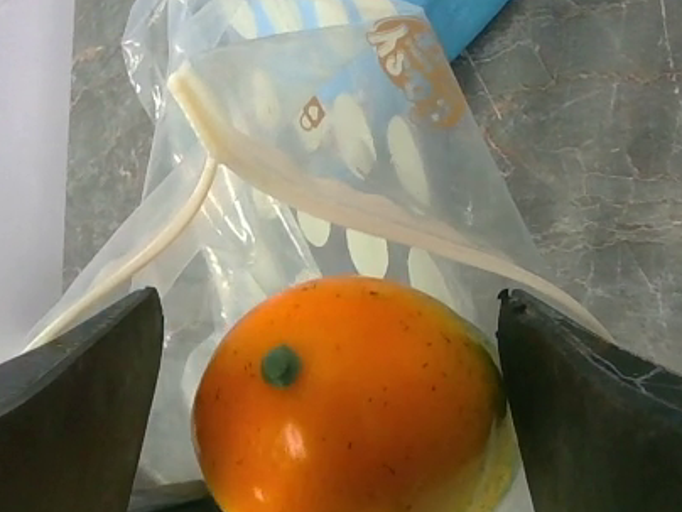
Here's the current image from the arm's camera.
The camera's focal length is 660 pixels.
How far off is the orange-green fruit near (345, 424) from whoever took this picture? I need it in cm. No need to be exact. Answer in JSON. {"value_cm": 12}
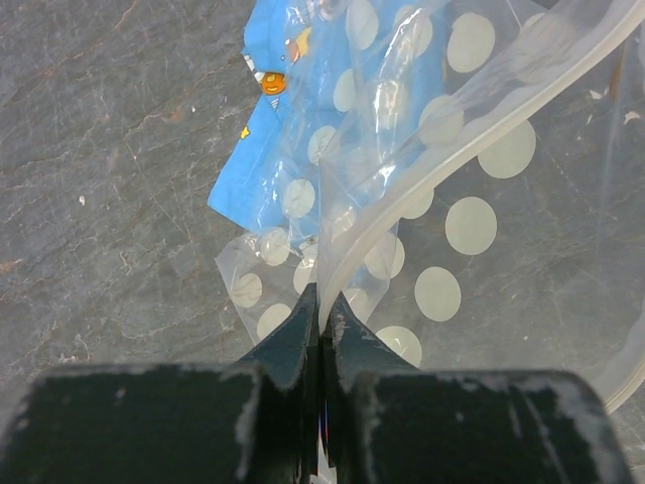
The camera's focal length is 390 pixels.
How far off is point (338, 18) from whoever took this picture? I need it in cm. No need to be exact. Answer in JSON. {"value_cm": 28}
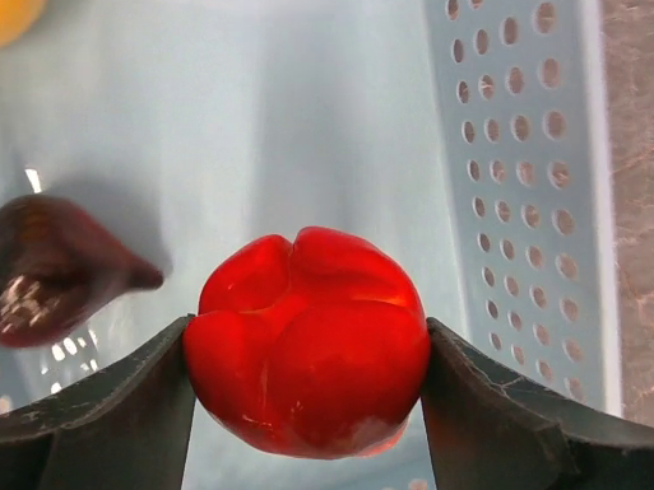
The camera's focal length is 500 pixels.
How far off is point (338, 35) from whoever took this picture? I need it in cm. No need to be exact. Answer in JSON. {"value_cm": 20}
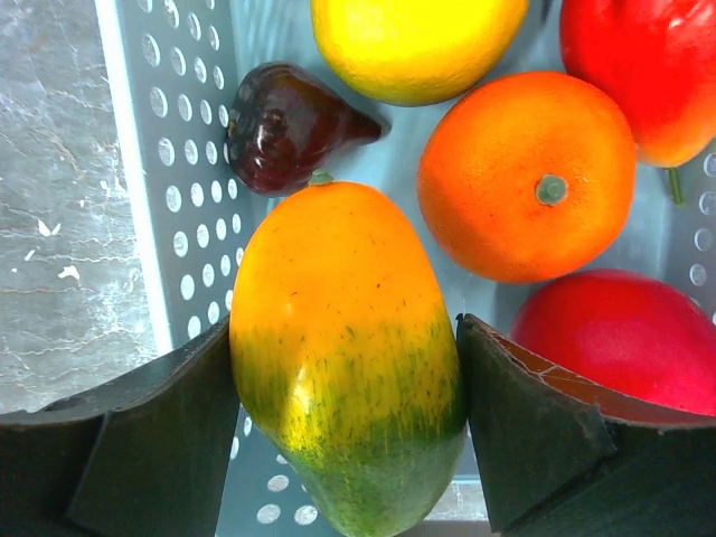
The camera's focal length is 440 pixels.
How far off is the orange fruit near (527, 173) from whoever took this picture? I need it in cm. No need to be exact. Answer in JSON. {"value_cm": 14}
